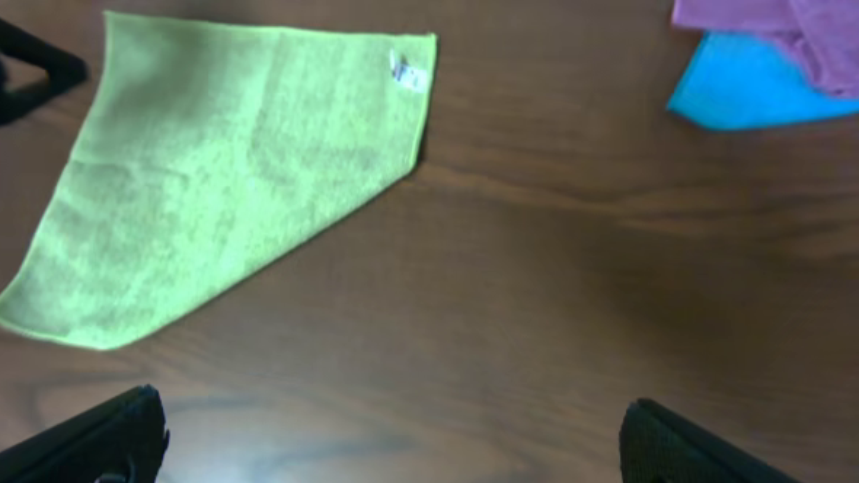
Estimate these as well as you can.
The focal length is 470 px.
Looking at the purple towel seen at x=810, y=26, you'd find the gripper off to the left in this shot.
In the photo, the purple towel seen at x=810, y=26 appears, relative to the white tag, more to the right.
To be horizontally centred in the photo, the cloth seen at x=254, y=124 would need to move right.
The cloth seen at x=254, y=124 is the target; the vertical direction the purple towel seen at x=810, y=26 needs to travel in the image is down.
